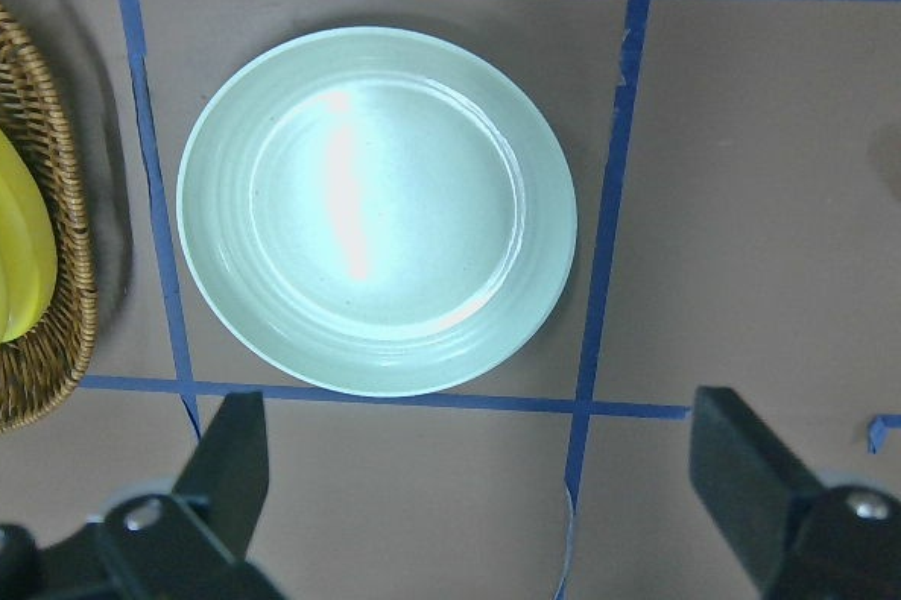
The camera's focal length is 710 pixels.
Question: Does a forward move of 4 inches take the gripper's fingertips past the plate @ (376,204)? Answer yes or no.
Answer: no

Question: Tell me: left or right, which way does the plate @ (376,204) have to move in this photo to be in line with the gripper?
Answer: right

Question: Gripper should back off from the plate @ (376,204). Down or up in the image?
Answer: down

